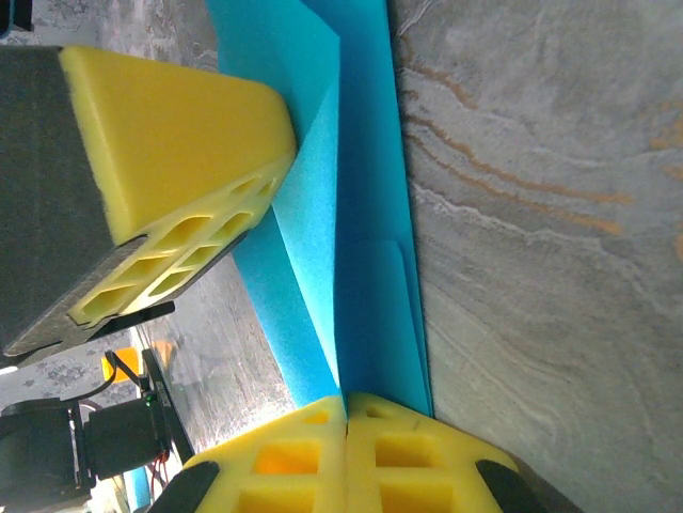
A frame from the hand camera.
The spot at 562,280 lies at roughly 5.6 cm from the camera.
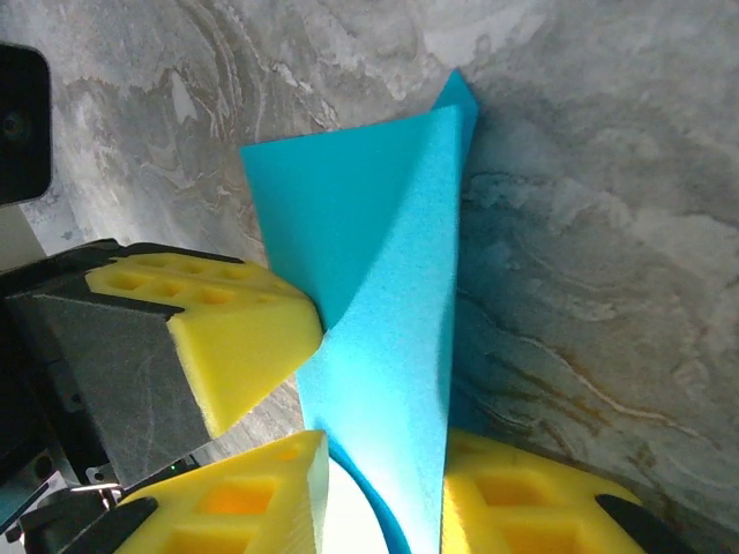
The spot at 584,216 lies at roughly 6.2 cm from the camera.
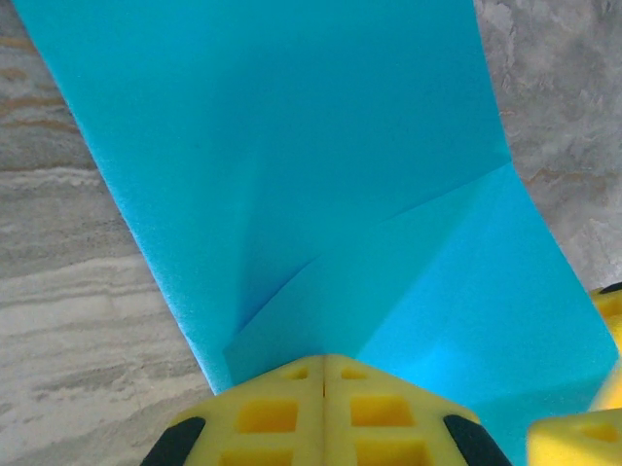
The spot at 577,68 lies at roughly 12.6 cm from the camera.
